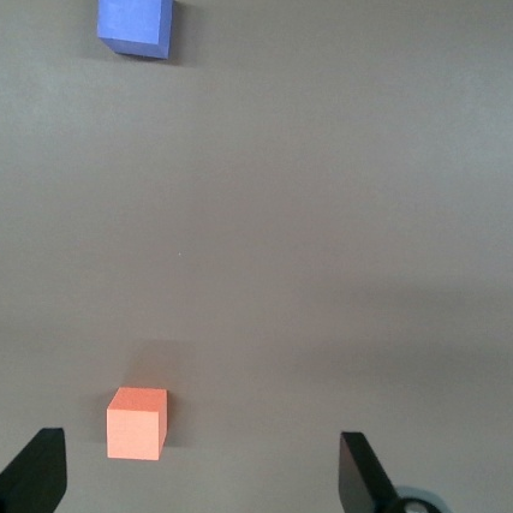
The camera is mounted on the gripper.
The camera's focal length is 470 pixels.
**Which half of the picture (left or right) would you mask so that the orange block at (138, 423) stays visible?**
right

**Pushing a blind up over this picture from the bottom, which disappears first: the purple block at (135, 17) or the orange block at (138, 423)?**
the orange block

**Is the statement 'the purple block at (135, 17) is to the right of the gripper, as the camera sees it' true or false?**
false

